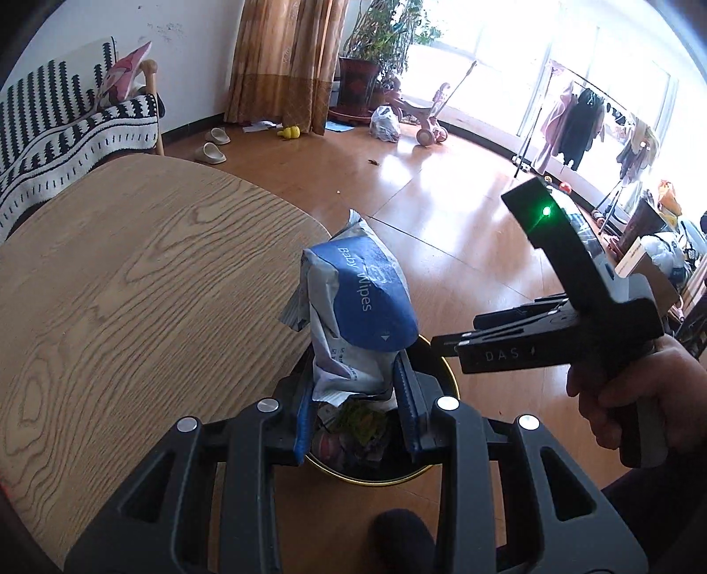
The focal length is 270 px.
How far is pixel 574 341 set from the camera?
0.098 m

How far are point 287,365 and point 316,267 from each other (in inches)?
3.07

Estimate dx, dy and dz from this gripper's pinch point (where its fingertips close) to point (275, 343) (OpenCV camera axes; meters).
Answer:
(-0.048, 0.000, 0.028)

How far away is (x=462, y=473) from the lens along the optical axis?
4.8cm

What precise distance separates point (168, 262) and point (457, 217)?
4.161 feet

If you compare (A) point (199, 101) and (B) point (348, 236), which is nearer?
(B) point (348, 236)

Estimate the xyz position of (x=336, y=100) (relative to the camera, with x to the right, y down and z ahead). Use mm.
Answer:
(-153, -1611, 1954)

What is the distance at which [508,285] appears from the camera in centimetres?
96.4

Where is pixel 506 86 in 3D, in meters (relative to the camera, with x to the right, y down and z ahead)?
(1.607, -2.123, 1.952)

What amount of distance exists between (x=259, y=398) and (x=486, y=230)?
133.4 centimetres

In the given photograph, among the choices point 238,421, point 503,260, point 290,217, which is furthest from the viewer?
point 503,260

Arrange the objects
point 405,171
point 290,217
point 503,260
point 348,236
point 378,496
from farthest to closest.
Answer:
1. point 405,171
2. point 503,260
3. point 378,496
4. point 290,217
5. point 348,236

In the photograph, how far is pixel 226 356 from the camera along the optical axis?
146mm

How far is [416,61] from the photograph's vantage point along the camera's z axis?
205.3 cm

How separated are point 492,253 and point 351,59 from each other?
6.079ft

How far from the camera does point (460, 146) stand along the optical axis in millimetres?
2264

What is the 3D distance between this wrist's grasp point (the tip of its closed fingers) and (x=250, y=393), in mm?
63

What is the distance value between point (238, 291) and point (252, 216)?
0.093 m

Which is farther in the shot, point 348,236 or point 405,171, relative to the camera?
point 405,171

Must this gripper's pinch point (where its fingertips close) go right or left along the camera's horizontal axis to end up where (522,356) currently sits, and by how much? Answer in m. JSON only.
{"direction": "right", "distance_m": 0.090}

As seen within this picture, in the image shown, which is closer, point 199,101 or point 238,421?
point 238,421

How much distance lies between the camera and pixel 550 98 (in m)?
1.736

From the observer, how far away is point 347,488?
1.444 feet

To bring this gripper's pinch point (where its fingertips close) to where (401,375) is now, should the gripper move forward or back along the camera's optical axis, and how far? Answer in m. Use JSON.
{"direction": "back", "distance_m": 0.036}

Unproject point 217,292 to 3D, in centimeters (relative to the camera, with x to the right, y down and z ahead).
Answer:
(-9.7, 0.4, 17.5)

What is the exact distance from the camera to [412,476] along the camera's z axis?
25.9cm

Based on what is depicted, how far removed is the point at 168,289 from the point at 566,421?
1.018 metres
